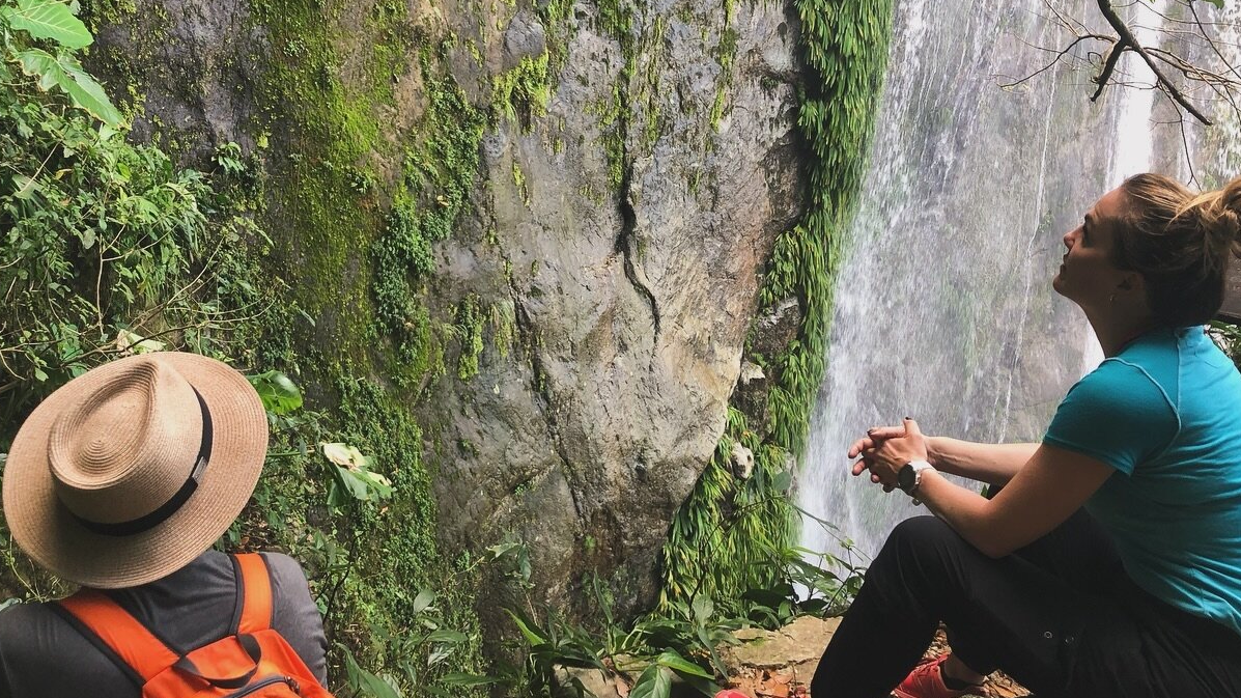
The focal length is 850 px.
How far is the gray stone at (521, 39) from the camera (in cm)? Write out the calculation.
Edge pixels: (517, 12), (517, 64)
True span ≈ 25.6 cm
Apparent span = 64 - 12 = 52 px
Distance = focal length * true span / apparent span = 850 * 25.6 / 52 = 418.5 cm
